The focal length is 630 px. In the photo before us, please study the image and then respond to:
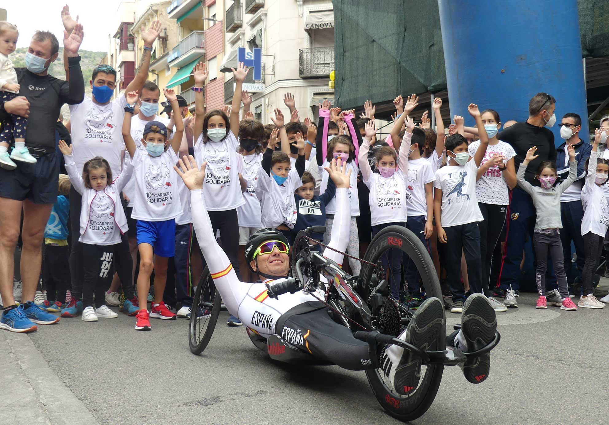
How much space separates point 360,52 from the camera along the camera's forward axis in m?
17.4

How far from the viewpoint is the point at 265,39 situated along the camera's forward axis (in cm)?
3278

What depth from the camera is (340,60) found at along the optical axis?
60.5 feet

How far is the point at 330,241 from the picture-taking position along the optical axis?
4395 millimetres

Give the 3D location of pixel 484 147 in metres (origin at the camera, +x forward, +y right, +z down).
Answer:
(6.67, 1.91, -0.69)

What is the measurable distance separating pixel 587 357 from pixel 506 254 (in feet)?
8.72

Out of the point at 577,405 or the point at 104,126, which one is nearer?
the point at 577,405

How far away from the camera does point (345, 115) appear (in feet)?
23.3

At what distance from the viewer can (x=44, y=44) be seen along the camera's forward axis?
545cm

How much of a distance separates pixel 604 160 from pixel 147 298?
5.39m

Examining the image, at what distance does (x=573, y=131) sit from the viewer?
734 cm

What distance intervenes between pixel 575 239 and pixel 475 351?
4.98 metres

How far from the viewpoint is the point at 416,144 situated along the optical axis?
283 inches

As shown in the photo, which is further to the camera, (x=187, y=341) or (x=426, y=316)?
(x=187, y=341)

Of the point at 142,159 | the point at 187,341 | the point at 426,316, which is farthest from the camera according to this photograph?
the point at 142,159

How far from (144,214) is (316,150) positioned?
6.91ft

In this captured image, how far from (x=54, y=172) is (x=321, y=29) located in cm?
2680

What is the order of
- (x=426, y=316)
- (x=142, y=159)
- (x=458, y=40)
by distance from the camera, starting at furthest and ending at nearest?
(x=458, y=40) > (x=142, y=159) > (x=426, y=316)

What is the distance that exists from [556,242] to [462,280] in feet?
3.69

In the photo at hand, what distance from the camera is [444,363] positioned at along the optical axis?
2.73 meters

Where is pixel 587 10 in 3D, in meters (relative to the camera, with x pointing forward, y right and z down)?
(10.19, 4.58, -3.28)

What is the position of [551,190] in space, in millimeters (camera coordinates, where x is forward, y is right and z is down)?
(6891, 2710, -241)

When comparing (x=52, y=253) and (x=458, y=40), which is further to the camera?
(x=458, y=40)
